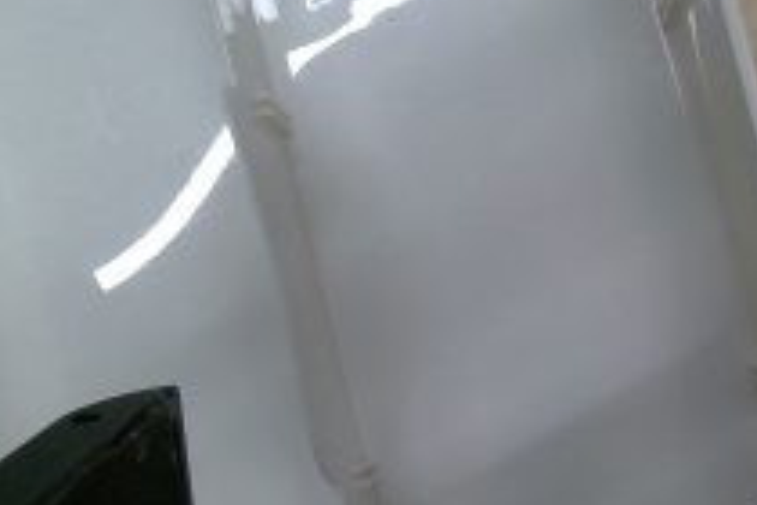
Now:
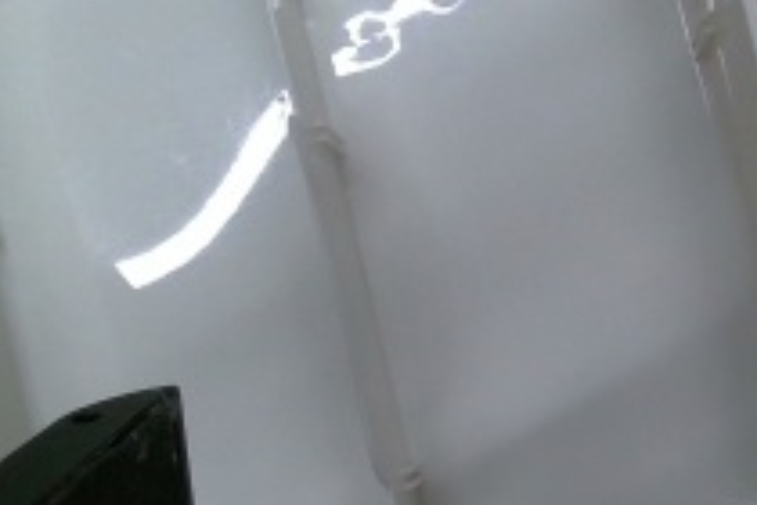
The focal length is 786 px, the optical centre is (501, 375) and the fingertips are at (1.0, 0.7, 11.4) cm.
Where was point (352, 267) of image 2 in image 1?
[301, 259]
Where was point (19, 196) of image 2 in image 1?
out of view
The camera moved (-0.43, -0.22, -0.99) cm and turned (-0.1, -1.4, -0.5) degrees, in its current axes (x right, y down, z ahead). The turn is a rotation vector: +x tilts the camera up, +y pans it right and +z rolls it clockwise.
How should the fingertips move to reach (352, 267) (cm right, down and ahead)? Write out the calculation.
In image 1: (301, 259)
Lens distortion: small
Without the rotation = (301, 259) rotated by (0.1, 1.4, 0.5) degrees = (322, 257)
Shift in x = 322 − 352 = -30 px
Pixels from centre = 322 − 501 = -179 px
Depth = (focal length × move right − pixels from centre × move ahead) / shift = (786 × (-0.43) − (-179) × (-0.99)) / (-30) = (-337.98 − 177.21) / (-30) = -515.19 / (-30) = 17.2 cm
Right of the camera = (x − centre x) × depth / focal length = (352 − 501) × 17.2 / 786 = -3.3 cm
Down from the camera = (y − centre y) × depth / focal length = (267 − 375) × 17.2 / 786 = -2.4 cm
Offset = (right, down, depth) − fingertips = (-3.3, -2.4, 17.2) − (1.0, 0.7, 11.4) = (-4.3, -3.1, 5.8) cm
Is that point where the fingertips would close? no
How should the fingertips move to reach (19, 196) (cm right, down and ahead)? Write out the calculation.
In image 1: out of view, so can't triangulate
Depth ≈ 17.8 cm
Right of the camera = (x − centre x) × depth / focal length = (19 − 501) × 17.8 / 786 = -10.9 cm
Down from the camera = (y − centre y) × depth / focal length = (196 − 375) × 17.8 / 786 = -4.1 cm
Offset = (right, down, depth) − fingertips = (-10.9, -4.1, 17.8) − (1.0, 0.7, 11.4) = (-11.9, -4.8, 6.4) cm
Is that point where the fingertips would close? no
